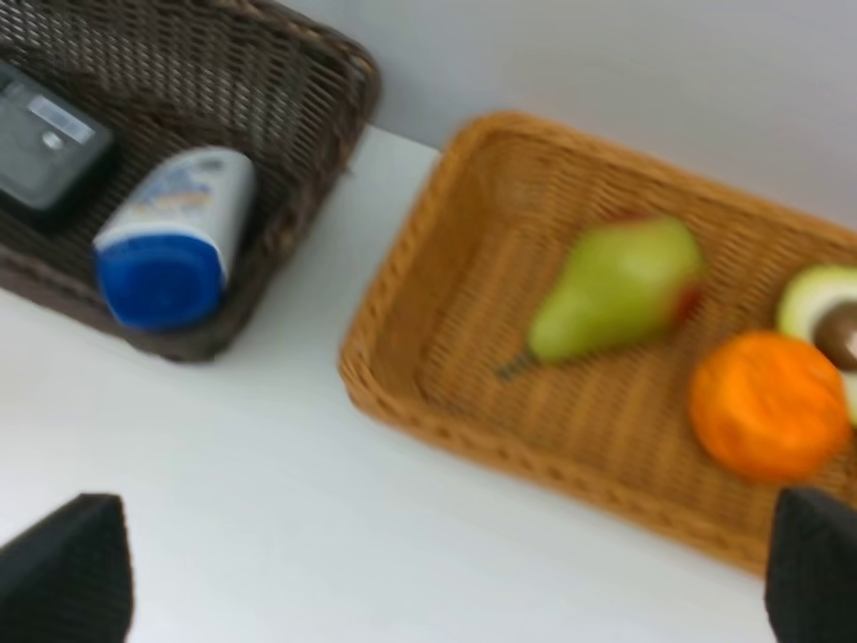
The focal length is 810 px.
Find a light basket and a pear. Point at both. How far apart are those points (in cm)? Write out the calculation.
Light basket: pixel (403, 296), depth: about 39.4 cm
Pear: pixel (616, 287), depth: about 39.1 cm
Difference across the image: about 10.3 cm
Depth difference = 39.4 - 39.1 = 0.3 cm
Straight-line distance = sqrt(difference across the image^2 + depth difference^2) = sqrt(10.3^2 + 0.3^2) = 10.3 cm
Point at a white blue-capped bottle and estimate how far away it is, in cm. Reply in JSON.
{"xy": [176, 240], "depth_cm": 33.8}
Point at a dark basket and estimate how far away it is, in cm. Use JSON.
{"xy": [323, 109], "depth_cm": 42.8}
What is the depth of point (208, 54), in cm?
44.4
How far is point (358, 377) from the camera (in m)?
0.363
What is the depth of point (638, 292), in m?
0.388
